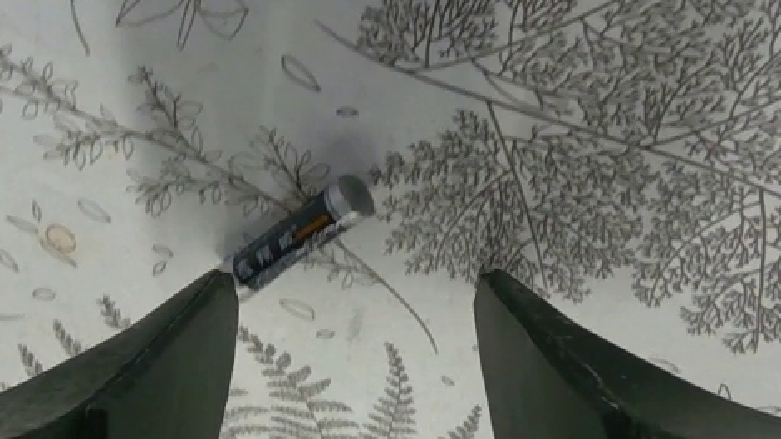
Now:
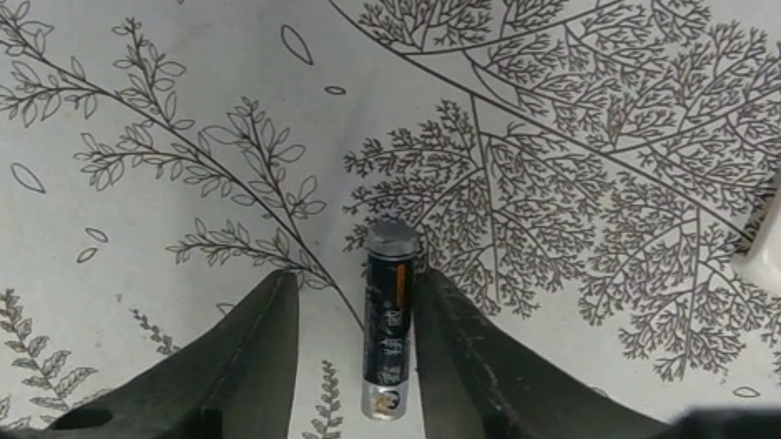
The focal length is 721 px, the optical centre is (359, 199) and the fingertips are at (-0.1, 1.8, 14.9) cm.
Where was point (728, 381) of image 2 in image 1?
out of view
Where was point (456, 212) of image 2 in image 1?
[490, 212]
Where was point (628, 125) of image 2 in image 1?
[670, 116]
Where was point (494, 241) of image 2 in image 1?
[534, 237]
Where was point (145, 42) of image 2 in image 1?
[160, 87]
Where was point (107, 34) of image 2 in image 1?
[124, 83]
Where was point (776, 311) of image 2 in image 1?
out of view
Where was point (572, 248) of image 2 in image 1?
[619, 238]
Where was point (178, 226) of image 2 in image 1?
[230, 241]
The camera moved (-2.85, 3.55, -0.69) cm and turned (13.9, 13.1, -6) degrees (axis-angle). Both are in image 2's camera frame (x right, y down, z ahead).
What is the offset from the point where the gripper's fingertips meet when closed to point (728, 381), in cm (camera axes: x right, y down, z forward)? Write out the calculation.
Same point in image 1: out of view, so can't triangulate
Estimated depth ≈ 15.8 cm
Right of the camera = (x - centre x) * depth / focal length = (728 - 359) * 15.8 / 721 = 8.1 cm
Down from the camera = (y - centre y) * depth / focal length = (381 - 199) * 15.8 / 721 = 4.0 cm
From the fingertips = (right, down, depth) - fingertips = (8.1, 4.0, 15.8) - (-0.1, 1.8, 14.9) = (8.2, 2.2, 0.9) cm
Would closing now pinch that exact spot? no
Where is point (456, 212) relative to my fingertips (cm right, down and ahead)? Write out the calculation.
Same point in image 1: (490, 212)
Lens distortion: small
With the camera's turn undone = (490, 212) rotated by (-13.9, -13.1, 6) degrees = (313, 396)
Disparity in y = 396 - 212 = 184 px
Pixels from centre = 396 - 199 = 197 px
Depth = (focal length * move down - pixels from centre * move ahead) / disparity = (721 * 3.55 - 197 * (-0.69)) / 184 = (2559.55 - (-135.93)) / 184 = 2695.48 / 184 = 14.6 cm
Right of the camera = (x - centre x) * depth / focal length = (456 - 359) * 14.6 / 721 = 2.0 cm
Down from the camera = (y - centre y) * depth / focal length = (212 - 199) * 14.6 / 721 = 0.3 cm
From the fingertips = (right, down, depth) - fingertips = (2.0, 0.3, 14.6) - (-0.1, 1.8, 14.9) = (2.1, -1.5, -0.3) cm
Would closing now pinch that exact spot? maybe
